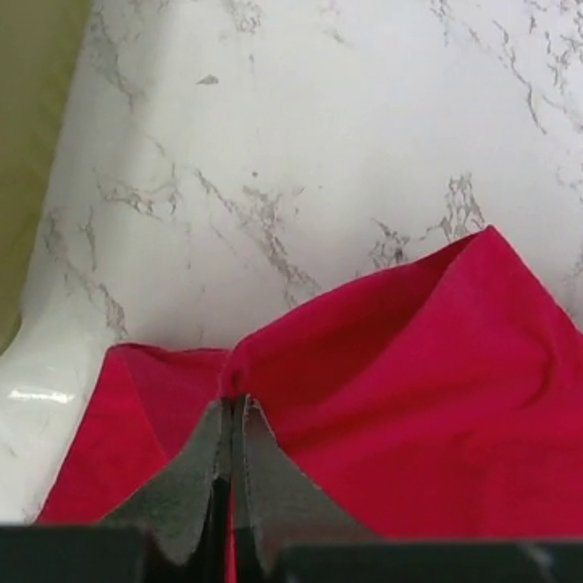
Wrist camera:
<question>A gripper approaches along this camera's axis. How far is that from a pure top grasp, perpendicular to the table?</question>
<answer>approx. 11 deg</answer>
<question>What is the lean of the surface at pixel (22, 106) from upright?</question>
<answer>approx. 8 deg</answer>
